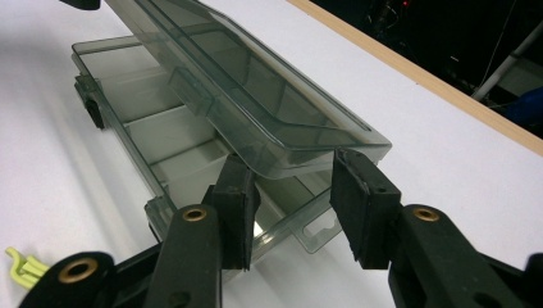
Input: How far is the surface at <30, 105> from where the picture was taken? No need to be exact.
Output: 21 cm.
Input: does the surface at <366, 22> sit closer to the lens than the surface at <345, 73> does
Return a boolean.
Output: False
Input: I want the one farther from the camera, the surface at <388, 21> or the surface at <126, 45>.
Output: The surface at <388, 21>.
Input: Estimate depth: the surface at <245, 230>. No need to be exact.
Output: 7 cm.
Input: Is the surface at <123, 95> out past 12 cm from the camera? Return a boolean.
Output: True
